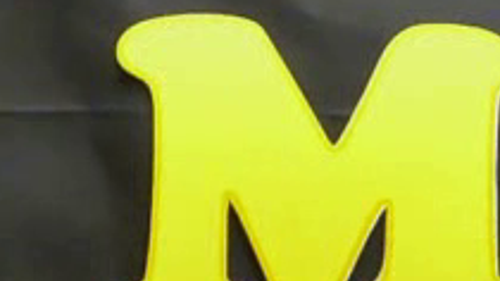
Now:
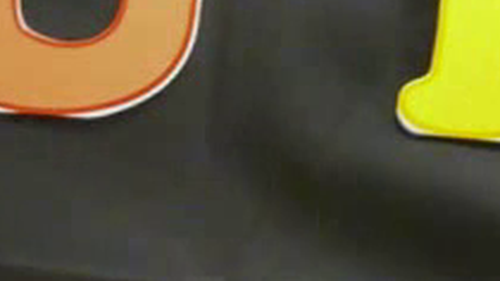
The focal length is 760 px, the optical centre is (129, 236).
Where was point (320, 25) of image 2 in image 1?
[36, 234]
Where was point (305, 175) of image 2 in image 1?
out of view
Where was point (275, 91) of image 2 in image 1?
out of view
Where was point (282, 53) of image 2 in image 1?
out of view
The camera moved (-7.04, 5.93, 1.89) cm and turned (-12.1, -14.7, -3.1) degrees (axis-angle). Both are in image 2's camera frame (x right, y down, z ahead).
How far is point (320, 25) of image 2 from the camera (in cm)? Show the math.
Match in image 1: (36, 234)
Lens distortion: too large to triangulate
Depth ≈ 55.5 cm
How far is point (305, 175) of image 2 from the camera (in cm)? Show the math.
Match in image 1: out of view, so can't triangulate
Depth ≈ 58.1 cm
